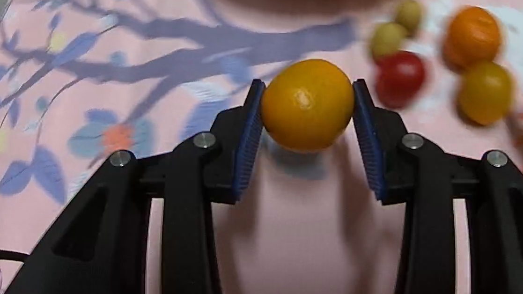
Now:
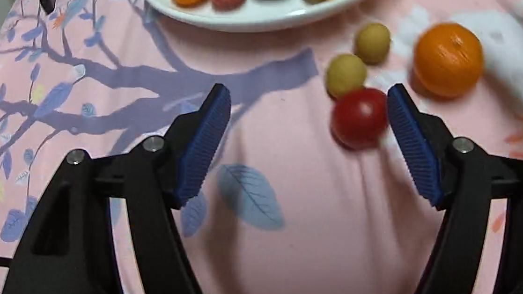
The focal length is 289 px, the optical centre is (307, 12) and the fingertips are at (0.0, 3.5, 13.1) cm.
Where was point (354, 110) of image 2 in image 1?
[396, 70]
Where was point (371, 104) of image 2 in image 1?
[413, 66]
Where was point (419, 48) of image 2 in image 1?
[452, 25]
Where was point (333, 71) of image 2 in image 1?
[377, 34]
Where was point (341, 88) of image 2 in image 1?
[382, 51]
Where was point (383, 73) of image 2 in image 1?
[414, 44]
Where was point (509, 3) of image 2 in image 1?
out of view
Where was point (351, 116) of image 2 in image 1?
[395, 75]
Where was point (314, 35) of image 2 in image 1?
[353, 6]
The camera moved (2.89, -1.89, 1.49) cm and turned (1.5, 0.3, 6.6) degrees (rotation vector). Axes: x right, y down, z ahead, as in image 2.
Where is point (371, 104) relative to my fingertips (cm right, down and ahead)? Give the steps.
In image 1: (413, 66)
Lens distortion: small
Corrected for the turn = (413, 66) rotated by (-1.5, -0.3, -6.6) degrees = (418, 61)
Disparity in x = 418 - 371 = 47 px
Pixels from centre = 418 - 307 = 111 px
Depth = (focal length · move right - pixels from centre · move ahead) / disparity = (289 · 2.89 - 111 · 1.49) / 47 = (835.21 - 165.39) / 47 = 669.82 / 47 = 14.3 cm
Right of the camera ≈ 3.4 cm
Down from the camera ≈ 4.8 cm
Offset = (right, down, depth) - fingertips = (3.4, 4.8, 14.3) - (0.0, 3.5, 13.1) = (3.4, 1.3, 1.2) cm
Would closing now pinch that exact spot? maybe
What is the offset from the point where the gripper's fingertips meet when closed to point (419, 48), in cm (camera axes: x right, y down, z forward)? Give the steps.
In image 1: (452, 25)
Lens distortion: too large to triangulate
Depth by eye ≈ 15.2 cm
Right of the camera ≈ 6.3 cm
Down from the camera ≈ 2.0 cm
Offset = (right, down, depth) - fingertips = (6.3, 2.0, 15.2) - (0.0, 3.5, 13.1) = (6.3, -1.5, 2.1) cm
Would closing now pinch that exact spot? no
